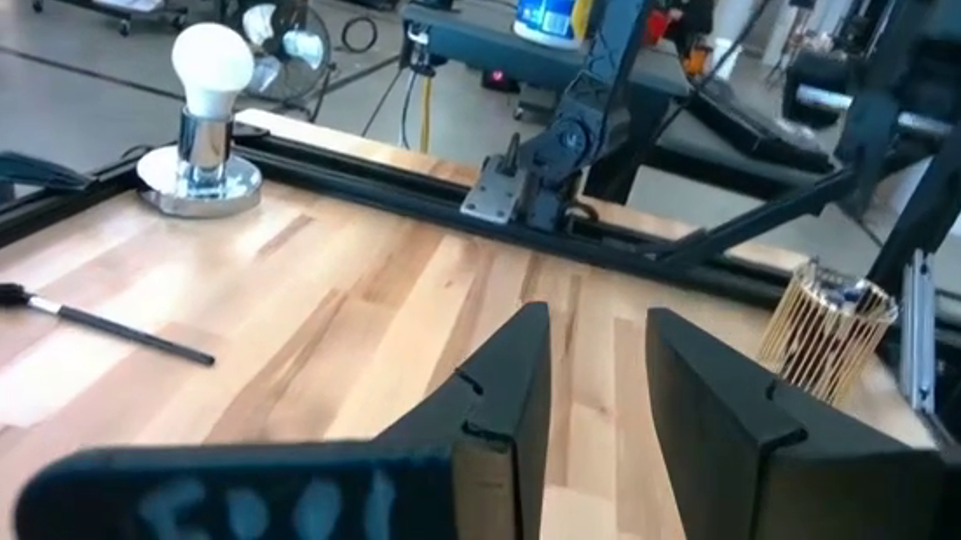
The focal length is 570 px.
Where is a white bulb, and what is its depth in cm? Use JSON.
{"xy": [213, 60], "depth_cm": 44.9}
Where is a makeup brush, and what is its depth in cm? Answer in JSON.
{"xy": [9, 293], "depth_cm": 35.0}
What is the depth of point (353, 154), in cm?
66.2
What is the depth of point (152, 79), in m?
2.883
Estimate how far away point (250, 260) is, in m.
0.450
